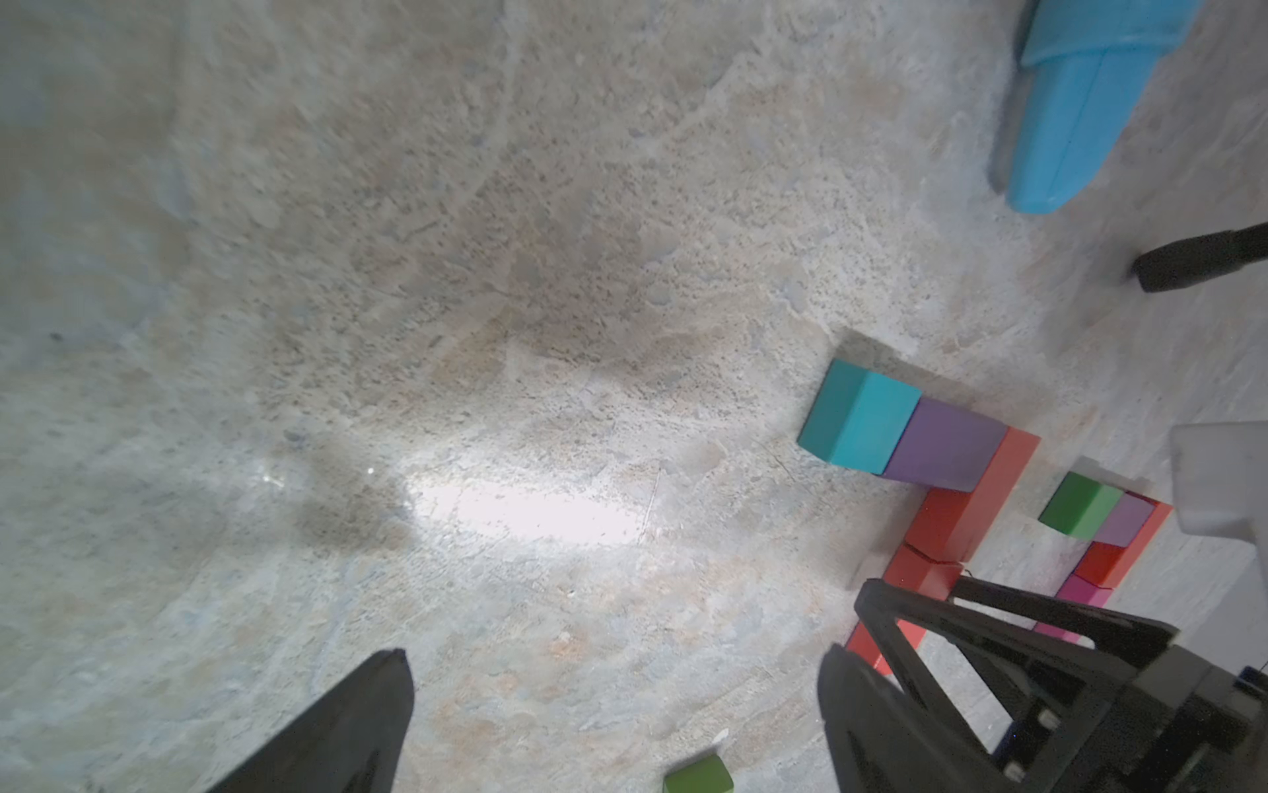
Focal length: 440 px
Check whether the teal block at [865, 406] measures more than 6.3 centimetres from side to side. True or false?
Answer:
false
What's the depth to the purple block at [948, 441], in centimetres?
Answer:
It's roughly 16.0 centimetres from the lens.
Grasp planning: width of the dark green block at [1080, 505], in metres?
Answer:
About 0.028 metres.
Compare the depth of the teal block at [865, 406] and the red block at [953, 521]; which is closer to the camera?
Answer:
The teal block is the nearer one.
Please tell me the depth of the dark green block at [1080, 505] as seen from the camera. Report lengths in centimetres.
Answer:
About 23.1 centimetres from the camera.
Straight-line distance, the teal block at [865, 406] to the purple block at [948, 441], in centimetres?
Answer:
The distance is about 5.0 centimetres.
